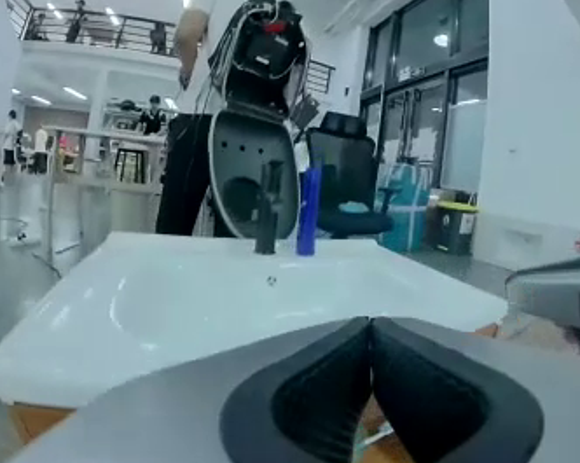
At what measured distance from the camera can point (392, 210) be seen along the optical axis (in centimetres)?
243.1

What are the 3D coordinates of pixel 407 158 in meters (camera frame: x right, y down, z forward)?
(1.871, -1.175, 3.826)

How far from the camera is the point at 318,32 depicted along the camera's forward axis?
552.5cm

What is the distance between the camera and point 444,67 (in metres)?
2.886

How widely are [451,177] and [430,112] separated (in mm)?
1136

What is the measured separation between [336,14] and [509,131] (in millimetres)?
5206

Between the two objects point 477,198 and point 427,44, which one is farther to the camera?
point 427,44

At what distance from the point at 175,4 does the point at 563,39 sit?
7330 mm

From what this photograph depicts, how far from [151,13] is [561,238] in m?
8.251

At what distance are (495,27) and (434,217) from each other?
243.4 cm

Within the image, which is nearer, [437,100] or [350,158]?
[350,158]

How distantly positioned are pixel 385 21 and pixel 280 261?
6194mm

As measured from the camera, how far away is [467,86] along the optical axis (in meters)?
2.693

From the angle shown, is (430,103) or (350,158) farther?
(430,103)

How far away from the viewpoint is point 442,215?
2.429m

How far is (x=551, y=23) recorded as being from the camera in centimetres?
123.1

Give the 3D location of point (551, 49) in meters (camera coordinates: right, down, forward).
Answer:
(2.388, -1.705, 1.320)

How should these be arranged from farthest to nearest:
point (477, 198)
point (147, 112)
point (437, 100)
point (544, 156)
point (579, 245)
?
point (147, 112)
point (437, 100)
point (477, 198)
point (544, 156)
point (579, 245)

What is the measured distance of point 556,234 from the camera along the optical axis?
148.0cm

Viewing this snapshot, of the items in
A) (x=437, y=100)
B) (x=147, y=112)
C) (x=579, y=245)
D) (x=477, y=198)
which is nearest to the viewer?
(x=579, y=245)

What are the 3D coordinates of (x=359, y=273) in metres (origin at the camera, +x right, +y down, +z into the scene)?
(0.127, 0.081, 0.486)

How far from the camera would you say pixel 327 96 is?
19.266ft

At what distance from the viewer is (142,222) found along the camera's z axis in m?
1.890
